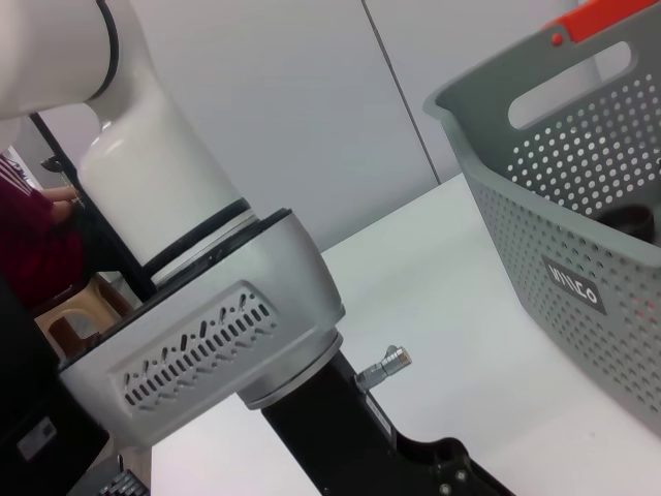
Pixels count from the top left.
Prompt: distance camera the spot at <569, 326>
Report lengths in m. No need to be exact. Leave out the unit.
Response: 0.40

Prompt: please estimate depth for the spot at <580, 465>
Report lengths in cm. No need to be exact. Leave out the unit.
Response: 37

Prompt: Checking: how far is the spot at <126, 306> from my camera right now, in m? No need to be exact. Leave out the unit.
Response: 2.45

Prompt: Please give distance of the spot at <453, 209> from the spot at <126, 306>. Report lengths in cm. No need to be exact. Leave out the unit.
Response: 199

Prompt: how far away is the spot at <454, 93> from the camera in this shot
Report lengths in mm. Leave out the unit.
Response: 461

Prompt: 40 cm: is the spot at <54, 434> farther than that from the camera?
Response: Yes.

